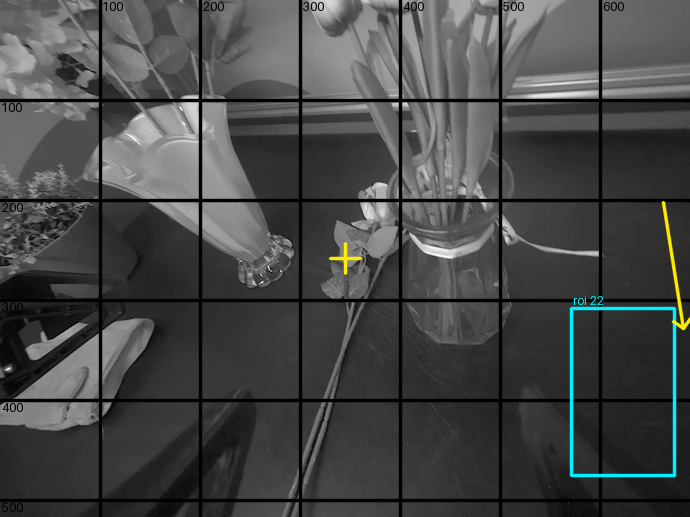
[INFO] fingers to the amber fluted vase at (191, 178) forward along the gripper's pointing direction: 23.8 cm
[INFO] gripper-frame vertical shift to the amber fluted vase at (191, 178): Up 1.0 cm
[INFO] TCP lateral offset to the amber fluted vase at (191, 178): Left 20.3 cm
